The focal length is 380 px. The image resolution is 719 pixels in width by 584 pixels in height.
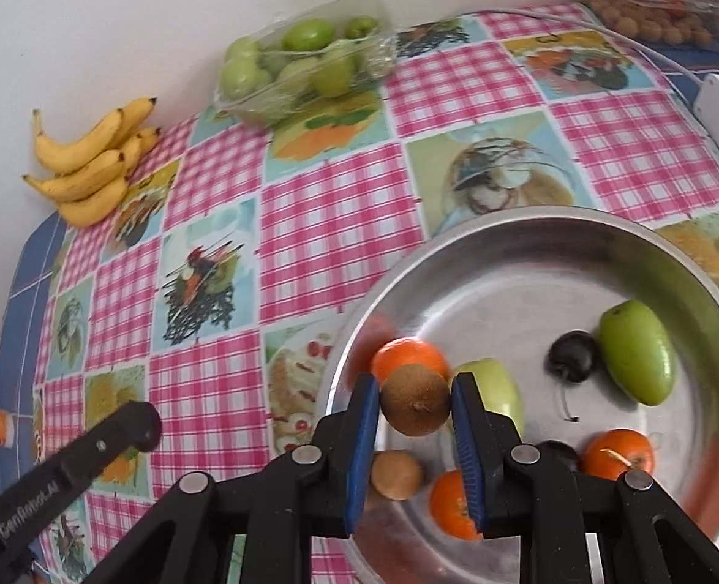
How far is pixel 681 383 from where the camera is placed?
14.4 centimetres

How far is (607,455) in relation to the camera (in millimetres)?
129

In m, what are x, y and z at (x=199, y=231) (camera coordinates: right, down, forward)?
(-0.148, -0.054, 0.320)

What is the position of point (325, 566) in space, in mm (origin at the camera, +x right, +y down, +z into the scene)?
(-26, 161, 179)

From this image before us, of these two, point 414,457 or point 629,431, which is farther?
point 414,457

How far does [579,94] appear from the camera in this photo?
239 mm

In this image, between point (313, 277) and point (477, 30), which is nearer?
point (313, 277)

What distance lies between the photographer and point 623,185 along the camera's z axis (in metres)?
0.202

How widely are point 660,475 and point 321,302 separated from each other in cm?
23.2

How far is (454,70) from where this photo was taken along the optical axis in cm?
29.8

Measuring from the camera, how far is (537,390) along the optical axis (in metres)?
0.180

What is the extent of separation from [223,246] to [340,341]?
16.3 centimetres

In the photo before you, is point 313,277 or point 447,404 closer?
point 447,404

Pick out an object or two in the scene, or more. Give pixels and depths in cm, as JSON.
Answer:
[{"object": "brown kiwi", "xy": [415, 399], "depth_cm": 11.8}, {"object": "bowl", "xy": [501, 257], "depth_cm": 20.0}, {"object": "dark plum", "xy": [572, 354], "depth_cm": 16.1}, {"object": "green fruit", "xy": [636, 352], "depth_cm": 14.0}]

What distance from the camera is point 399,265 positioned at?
20.0 centimetres

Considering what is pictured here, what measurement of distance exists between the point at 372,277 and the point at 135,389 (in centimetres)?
23.3

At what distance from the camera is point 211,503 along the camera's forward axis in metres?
0.069

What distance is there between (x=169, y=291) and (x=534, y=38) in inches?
16.88
